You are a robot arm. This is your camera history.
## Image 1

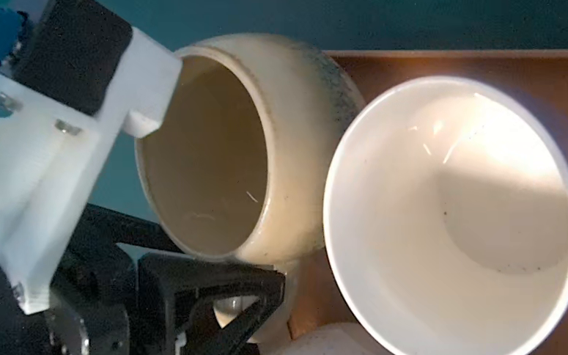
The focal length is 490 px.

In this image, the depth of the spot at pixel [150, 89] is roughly 16.7 cm.
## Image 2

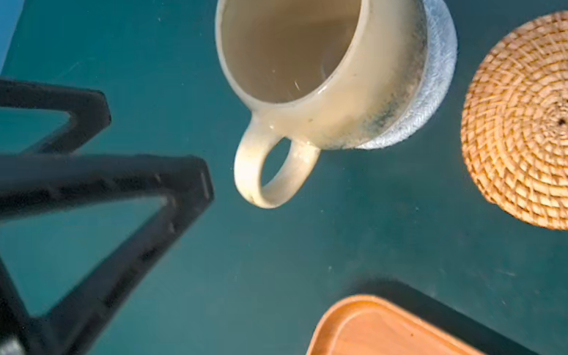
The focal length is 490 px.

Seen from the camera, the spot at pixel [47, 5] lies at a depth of 51.5 cm.
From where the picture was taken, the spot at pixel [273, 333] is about 32.4 cm away.
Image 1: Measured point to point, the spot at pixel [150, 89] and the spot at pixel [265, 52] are 4.9 cm apart.
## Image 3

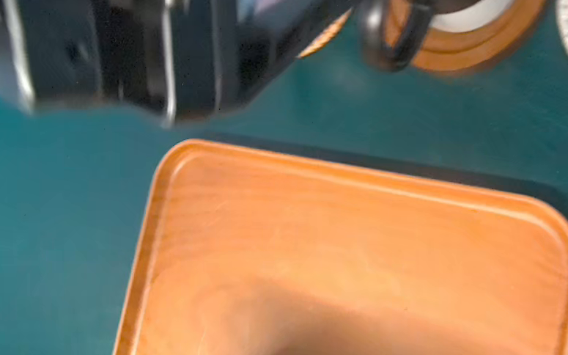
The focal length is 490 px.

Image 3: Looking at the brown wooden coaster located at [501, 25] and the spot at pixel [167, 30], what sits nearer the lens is the spot at pixel [167, 30].
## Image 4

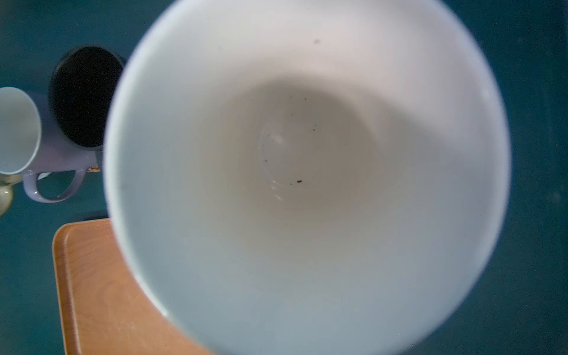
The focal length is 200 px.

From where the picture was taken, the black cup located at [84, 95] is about 20.5 cm away.
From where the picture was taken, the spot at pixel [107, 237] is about 29.9 cm away.
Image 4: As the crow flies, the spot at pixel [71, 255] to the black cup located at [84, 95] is 25.4 cm.
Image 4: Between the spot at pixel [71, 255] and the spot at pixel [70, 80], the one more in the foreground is the spot at pixel [70, 80].
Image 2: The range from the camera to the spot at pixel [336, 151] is 31.6 cm.
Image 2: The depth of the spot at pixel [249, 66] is 25.7 cm.
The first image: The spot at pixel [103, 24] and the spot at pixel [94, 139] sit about 3.2 cm from each other.
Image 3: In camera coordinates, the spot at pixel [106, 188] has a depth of 45.5 cm.
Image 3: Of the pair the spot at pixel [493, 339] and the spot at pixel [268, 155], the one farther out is the spot at pixel [268, 155].
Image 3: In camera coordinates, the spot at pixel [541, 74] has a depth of 26.6 cm.
